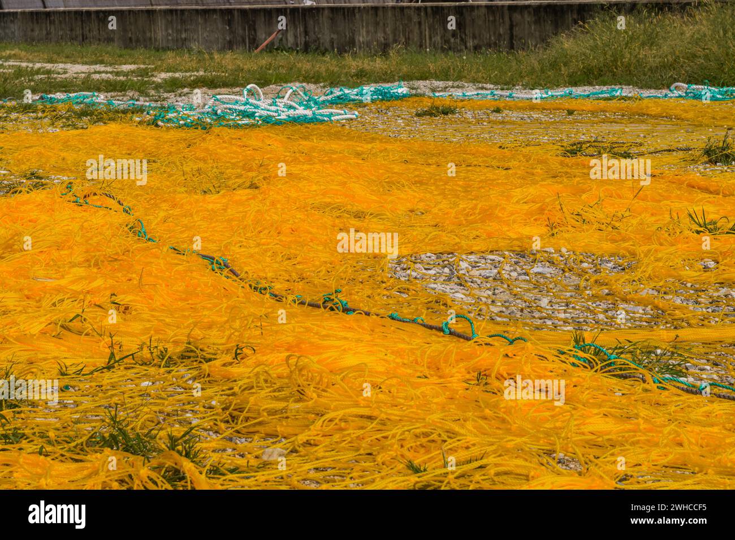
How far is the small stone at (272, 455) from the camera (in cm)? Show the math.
Edges: (261, 454), (286, 454)
Actual span: about 9.3 cm
Span in the image = 286 - 261 = 25 px
Focal length: about 800 px
Depth = focal length * actual span / span in the image = 800 * 9.3 / 25 = 297.6 cm
